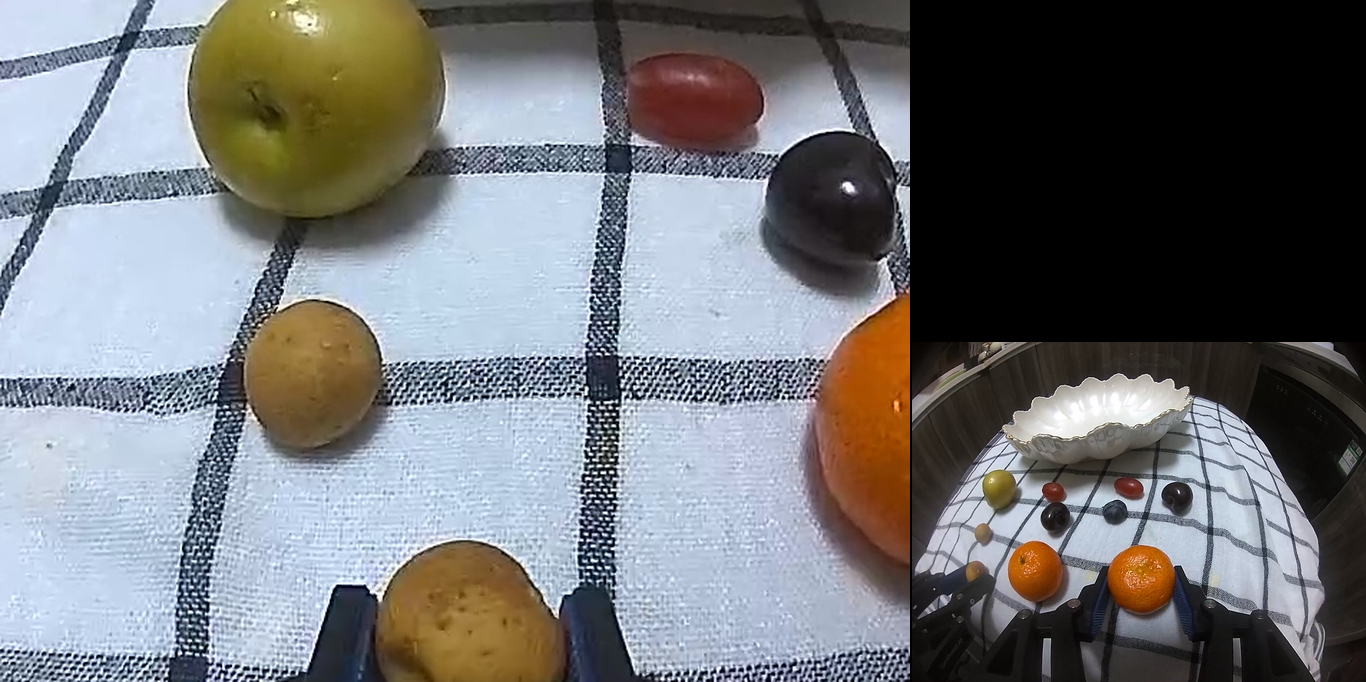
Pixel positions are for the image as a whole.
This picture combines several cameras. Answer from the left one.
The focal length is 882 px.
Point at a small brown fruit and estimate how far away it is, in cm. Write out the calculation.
Location: (470, 638)
Edges: (375, 641), (567, 641)
Apparent span = 567 - 375 = 192 px
Actual span ~ 2.4 cm
Depth = focal length * actual span / apparent span = 882 * 2.4 / 192 = 11.0 cm
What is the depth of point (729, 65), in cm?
17.2
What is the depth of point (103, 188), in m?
0.176
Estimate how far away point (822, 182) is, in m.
0.148
